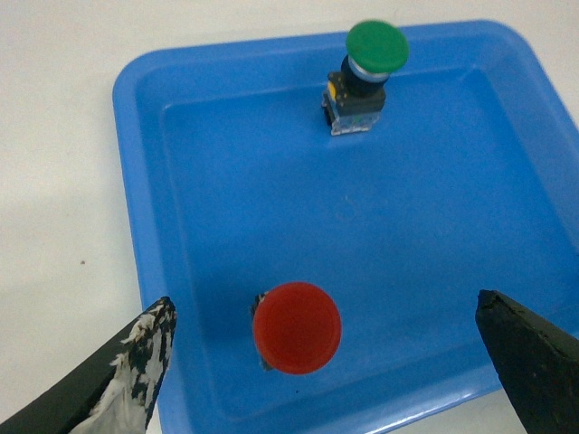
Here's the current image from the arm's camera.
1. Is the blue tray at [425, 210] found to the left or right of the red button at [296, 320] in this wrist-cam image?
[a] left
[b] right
b
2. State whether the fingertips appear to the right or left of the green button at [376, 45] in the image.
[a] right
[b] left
b
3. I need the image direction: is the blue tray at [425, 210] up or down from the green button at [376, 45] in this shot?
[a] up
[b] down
b
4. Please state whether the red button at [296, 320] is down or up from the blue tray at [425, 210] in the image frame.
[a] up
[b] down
b
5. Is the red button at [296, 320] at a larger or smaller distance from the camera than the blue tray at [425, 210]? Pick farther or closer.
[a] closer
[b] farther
a
